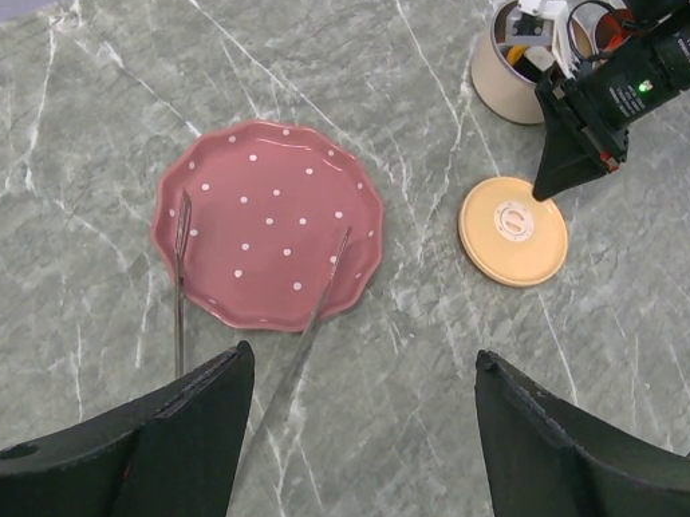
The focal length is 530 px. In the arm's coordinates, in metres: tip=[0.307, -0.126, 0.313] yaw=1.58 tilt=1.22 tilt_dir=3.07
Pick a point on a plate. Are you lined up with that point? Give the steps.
Plate: at (268, 223)
Going straight down, the gripper lands at: (295, 436)
Offset right in the picture ~ -0.037 m
Offset up in the picture ~ 0.180 m
Picture right, in the arm's axes = (cos(yaw), sin(yaw)) = (cos(1.58), sin(1.58)) = (-0.009, 1.000)
Picture up, in the arm's axes = (-sin(yaw), cos(yaw)) = (-1.000, -0.009)
Move = offset right * picture right + offset up * picture up = -0.037 * (-0.009, 1.000) + 0.180 * (-1.000, -0.009) = (-0.180, -0.039) m
Goal = tip + move = (0.307, -0.126) + (-0.180, -0.039) = (0.127, -0.165) m
Length of the move = sqrt((-0.180)**2 + (-0.039)**2) = 0.184 m
Lined up (within 0.02 m)? 0.184 >= 0.02, so no
